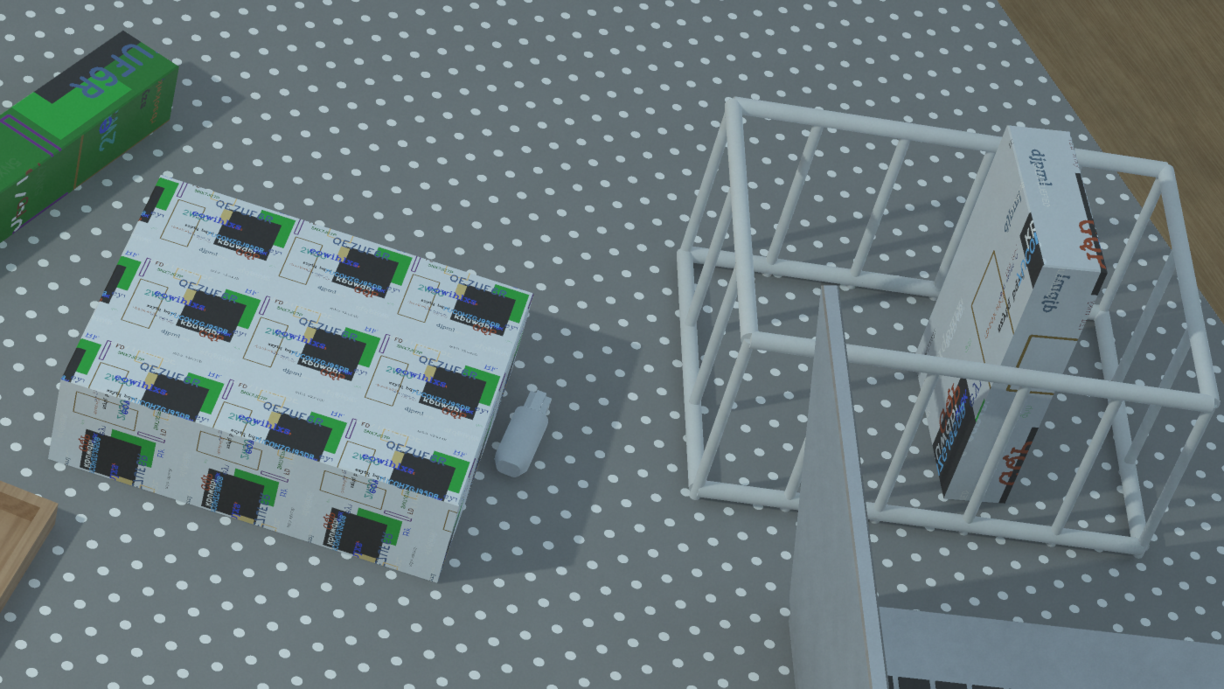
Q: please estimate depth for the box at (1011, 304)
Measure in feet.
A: ~5.8 ft
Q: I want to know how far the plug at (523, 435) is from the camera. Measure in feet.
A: ~5.9 ft
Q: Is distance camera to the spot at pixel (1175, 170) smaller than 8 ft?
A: no
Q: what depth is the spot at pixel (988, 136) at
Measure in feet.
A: ~6.2 ft
